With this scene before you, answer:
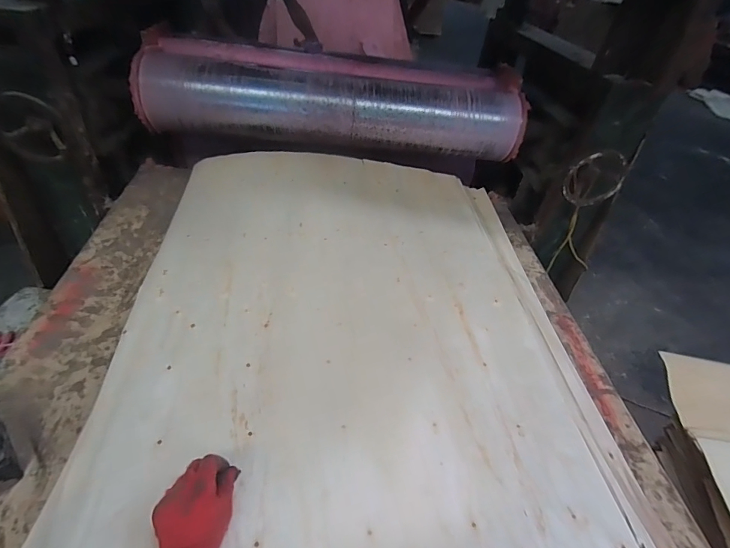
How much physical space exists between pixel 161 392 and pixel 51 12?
2.749ft

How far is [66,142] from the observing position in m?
0.878

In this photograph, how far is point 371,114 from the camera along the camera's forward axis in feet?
3.588

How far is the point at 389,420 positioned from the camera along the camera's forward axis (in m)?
0.608

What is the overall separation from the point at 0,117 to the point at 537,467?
48.96 inches

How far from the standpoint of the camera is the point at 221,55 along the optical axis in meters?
1.077

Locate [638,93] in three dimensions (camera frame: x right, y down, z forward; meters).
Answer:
(0.675, -0.444, 0.936)

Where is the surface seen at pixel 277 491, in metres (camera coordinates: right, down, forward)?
(-0.116, 0.291, 0.506)

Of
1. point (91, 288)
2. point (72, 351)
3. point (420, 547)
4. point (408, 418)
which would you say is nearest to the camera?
point (420, 547)

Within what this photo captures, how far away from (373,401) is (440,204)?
0.667 metres

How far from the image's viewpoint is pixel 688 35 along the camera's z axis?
32.70 inches

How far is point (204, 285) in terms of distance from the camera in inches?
29.63

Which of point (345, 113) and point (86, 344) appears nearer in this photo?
point (86, 344)

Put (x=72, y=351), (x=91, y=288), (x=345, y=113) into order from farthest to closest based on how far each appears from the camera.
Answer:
(x=345, y=113), (x=91, y=288), (x=72, y=351)

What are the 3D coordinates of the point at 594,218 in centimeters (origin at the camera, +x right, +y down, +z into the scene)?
(72.6, -17.6, 120.1)

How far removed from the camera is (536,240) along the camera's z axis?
1.265m

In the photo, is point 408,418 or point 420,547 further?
point 408,418

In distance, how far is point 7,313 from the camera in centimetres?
108.6

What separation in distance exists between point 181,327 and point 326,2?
7.813 ft

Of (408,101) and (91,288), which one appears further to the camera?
(408,101)

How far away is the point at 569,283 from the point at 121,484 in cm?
139.6

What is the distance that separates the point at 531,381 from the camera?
2.385 ft

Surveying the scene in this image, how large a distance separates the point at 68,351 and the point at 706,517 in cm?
141.7
